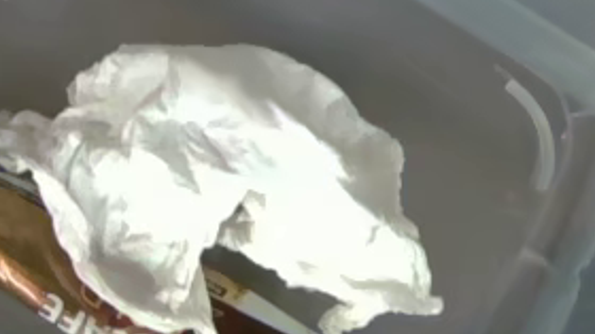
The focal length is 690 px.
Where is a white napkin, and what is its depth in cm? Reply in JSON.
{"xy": [207, 147], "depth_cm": 17.1}
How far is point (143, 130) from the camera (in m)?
0.170
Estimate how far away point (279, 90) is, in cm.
18.0
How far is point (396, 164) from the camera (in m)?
0.196
